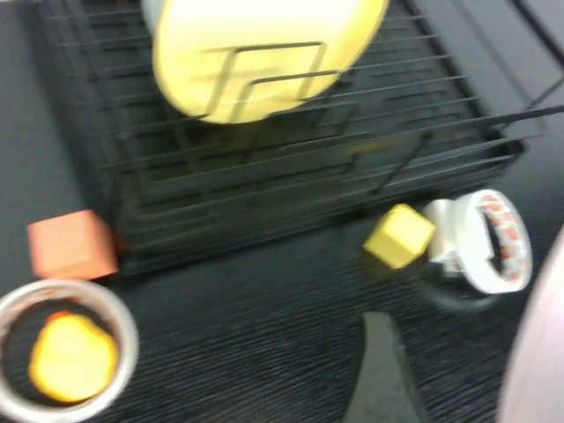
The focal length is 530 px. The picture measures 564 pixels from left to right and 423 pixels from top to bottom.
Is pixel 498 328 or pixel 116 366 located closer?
pixel 116 366

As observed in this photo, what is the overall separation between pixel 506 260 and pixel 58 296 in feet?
1.341

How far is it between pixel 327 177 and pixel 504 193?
212 millimetres

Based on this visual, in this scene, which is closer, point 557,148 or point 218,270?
point 218,270

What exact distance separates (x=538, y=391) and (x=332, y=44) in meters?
0.354

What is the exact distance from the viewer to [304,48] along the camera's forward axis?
0.467m

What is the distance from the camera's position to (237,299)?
42.0 centimetres

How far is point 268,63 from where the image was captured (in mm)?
458

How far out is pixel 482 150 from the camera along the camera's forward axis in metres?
0.586

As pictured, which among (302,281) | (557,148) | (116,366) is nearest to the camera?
(116,366)

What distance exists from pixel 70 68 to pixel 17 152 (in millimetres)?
86

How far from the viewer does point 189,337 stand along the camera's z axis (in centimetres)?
39.2

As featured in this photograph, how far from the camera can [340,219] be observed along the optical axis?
0.487 meters

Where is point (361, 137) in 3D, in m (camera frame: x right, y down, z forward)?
(0.085, -0.083, 0.543)

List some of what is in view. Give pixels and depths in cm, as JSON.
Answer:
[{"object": "yellow cube", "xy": [398, 235], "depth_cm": 46.9}, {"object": "orange cube", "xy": [71, 244], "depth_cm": 35.9}]

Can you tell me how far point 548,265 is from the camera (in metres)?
0.543

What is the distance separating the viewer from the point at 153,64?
48.9cm

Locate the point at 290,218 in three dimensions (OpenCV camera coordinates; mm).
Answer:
(10, -1, 461)
